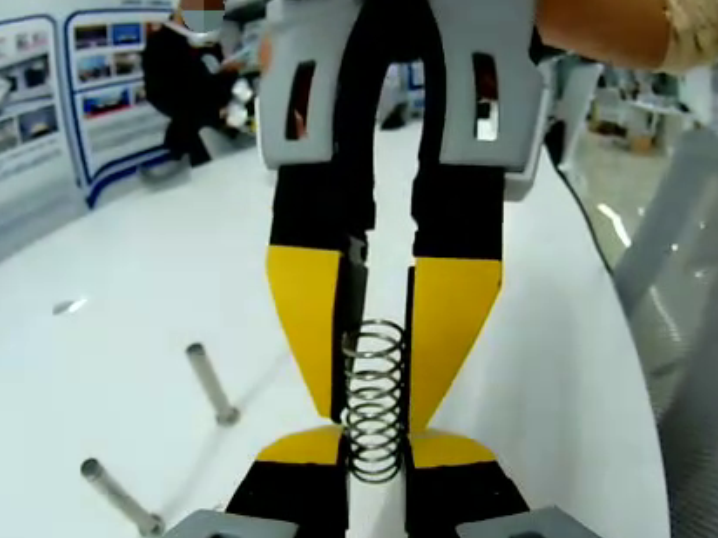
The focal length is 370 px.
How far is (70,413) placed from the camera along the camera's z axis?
0.21m

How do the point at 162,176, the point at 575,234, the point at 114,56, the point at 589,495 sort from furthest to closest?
the point at 114,56, the point at 162,176, the point at 575,234, the point at 589,495

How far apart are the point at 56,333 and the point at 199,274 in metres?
0.19

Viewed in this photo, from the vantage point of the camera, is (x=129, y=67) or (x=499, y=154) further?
(x=129, y=67)

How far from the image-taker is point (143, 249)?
1.663ft

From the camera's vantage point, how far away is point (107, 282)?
41.1cm

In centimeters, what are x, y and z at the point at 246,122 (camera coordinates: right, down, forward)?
(-46.5, -59.6, 138.4)

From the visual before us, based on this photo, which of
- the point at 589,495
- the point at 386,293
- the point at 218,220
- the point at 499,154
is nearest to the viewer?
the point at 499,154

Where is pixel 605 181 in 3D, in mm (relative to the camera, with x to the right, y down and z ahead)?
(2242, -771, 2753)

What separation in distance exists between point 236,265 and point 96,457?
0.892ft

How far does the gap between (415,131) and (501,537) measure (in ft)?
4.40

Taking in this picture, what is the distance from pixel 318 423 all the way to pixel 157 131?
8.454ft

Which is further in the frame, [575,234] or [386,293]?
[575,234]

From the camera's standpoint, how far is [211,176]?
0.98m

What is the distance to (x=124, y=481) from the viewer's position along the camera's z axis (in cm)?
16.1

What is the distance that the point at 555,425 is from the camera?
0.570ft

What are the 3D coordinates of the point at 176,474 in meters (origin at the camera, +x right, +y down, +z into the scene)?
(-0.105, 0.119, 0.170)

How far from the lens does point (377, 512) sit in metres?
0.15

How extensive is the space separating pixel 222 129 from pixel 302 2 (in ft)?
4.86

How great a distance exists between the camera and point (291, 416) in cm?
21.0

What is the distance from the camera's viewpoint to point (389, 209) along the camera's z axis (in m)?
0.52

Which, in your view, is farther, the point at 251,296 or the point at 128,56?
the point at 128,56

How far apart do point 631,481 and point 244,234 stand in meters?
0.51
